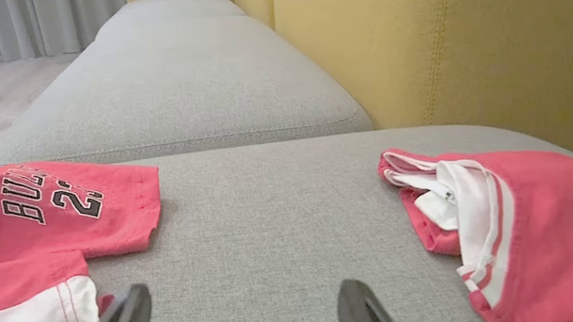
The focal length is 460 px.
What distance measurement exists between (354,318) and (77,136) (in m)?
0.609

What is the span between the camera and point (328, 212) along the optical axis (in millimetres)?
322

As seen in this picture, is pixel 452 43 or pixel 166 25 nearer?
pixel 452 43

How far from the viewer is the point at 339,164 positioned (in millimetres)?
404

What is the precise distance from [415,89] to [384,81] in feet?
0.221

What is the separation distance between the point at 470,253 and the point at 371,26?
0.562 metres

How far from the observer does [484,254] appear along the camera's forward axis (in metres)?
0.227

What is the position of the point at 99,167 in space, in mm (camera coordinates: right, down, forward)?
(-139, 3, 339)

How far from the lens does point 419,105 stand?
0.651m

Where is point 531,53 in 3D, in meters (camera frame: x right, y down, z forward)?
(0.289, -0.123, 0.615)

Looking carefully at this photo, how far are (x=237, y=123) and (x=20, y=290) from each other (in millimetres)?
446

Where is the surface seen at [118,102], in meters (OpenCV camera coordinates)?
(-0.250, -0.087, 0.696)

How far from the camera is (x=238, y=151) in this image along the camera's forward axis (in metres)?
0.461

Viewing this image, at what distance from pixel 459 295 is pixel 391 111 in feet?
1.555

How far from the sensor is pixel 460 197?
0.264m

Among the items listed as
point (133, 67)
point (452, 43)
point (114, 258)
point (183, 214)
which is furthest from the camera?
point (133, 67)

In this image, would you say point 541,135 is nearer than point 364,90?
Yes

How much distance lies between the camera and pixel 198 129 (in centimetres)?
63.1

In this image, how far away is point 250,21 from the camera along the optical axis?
141.2 cm

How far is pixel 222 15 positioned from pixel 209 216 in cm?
139.8

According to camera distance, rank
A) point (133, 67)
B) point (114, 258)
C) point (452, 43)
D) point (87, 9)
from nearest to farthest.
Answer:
point (114, 258) → point (452, 43) → point (133, 67) → point (87, 9)

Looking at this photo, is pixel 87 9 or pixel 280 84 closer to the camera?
pixel 280 84

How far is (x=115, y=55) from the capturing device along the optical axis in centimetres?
104.5
